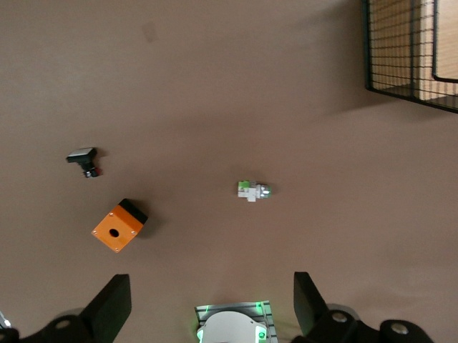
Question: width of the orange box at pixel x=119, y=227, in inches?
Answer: 3.9

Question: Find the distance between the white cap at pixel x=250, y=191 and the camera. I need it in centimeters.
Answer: 54.4

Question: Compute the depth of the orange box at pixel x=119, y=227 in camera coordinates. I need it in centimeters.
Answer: 57.2

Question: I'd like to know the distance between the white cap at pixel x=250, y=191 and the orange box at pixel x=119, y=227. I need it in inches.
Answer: 11.1

